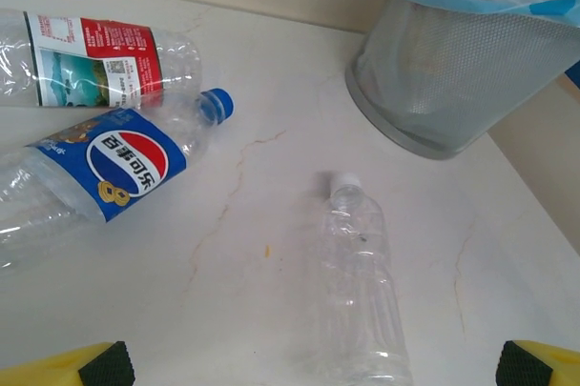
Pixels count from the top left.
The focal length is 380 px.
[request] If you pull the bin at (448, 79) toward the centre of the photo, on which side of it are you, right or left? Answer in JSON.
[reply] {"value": "left"}
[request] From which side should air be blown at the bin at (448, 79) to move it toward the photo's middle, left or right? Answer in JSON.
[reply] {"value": "right"}
